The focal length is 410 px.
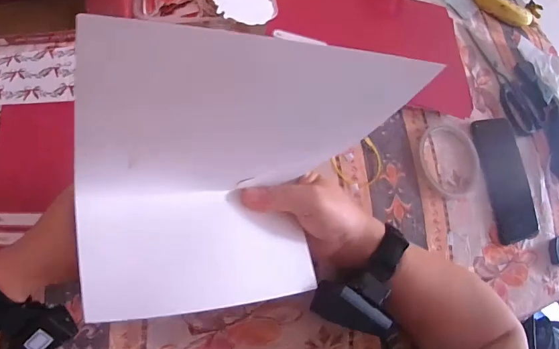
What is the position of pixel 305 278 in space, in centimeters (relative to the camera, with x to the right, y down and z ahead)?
(2.3, 8.0, 31.6)

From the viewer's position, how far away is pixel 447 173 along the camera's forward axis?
1.472ft

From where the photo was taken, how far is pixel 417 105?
0.473 metres

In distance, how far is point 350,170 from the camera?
16.70 inches

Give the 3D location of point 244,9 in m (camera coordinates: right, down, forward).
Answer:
(-0.034, -0.180, 0.428)

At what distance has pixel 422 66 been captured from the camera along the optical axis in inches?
7.83

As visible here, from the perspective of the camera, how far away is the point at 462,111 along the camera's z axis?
1.567ft

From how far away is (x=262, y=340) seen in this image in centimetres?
35.1

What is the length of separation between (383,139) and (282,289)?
220mm

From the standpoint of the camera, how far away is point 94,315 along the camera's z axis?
239mm

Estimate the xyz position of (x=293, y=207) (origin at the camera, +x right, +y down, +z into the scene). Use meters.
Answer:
(0.011, 0.025, 0.314)

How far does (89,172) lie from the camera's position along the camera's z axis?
0.782ft

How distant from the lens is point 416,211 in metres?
0.423
